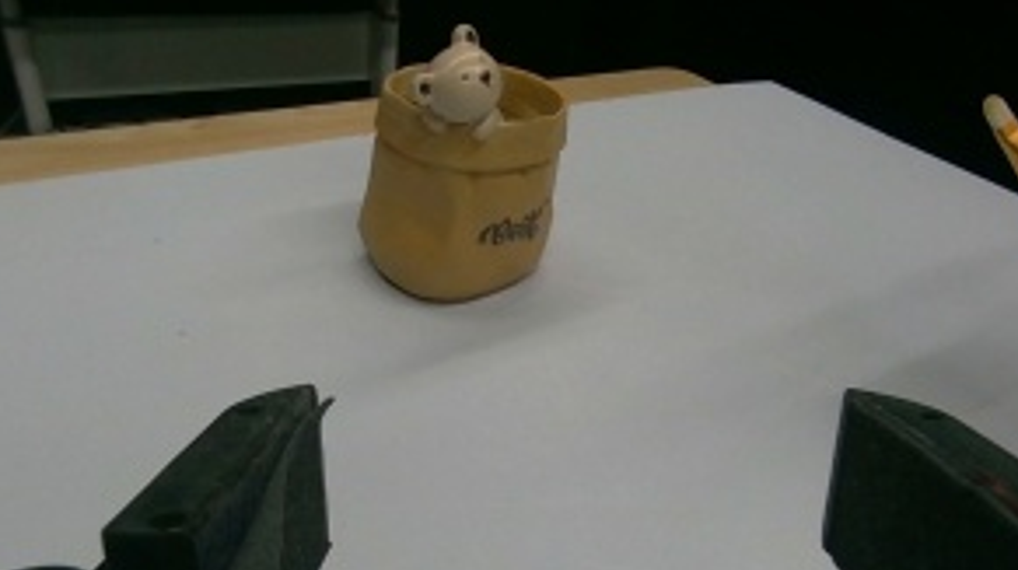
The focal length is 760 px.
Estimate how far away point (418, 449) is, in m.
0.259
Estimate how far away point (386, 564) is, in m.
0.222
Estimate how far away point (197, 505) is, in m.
0.069
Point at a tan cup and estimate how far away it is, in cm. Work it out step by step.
Pixel: (460, 208)
Endpoints: (371, 168), (551, 196)
Size in the image = sqrt((551 - 371)^2 + (196 - 168)^2) = 182 px
Physical size: about 7.5 cm
Depth = focal length * physical size / size in the image = 760 * 7.5 / 182 = 31.3 cm
